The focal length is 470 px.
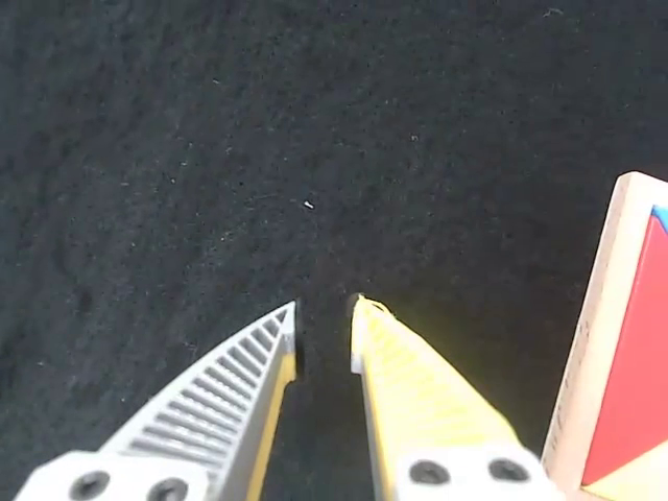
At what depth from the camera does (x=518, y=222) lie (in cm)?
17.1

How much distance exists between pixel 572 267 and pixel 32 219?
0.611 ft

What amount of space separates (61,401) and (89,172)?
0.246 feet

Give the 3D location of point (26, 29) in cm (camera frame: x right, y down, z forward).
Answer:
(-10.5, -7.6, 16.8)

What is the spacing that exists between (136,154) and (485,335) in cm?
13.5

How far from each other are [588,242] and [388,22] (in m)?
0.109

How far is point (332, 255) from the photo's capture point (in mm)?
164

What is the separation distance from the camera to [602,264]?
170 millimetres

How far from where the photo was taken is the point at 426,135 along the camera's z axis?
0.173 meters

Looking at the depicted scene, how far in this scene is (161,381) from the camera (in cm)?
15.4

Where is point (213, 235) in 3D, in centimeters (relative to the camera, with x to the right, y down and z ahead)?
(-3.7, -0.3, 16.1)

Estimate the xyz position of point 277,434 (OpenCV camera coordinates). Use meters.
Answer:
(-0.015, 0.061, 0.154)

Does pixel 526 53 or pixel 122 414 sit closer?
pixel 122 414

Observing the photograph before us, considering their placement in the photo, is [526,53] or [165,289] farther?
[526,53]

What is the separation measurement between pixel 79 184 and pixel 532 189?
159 mm

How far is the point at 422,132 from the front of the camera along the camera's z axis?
0.173m

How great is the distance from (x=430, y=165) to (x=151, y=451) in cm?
13.0

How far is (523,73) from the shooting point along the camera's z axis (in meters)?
0.180

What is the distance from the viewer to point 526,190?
0.173 m

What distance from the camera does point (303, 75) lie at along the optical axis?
17.3 centimetres
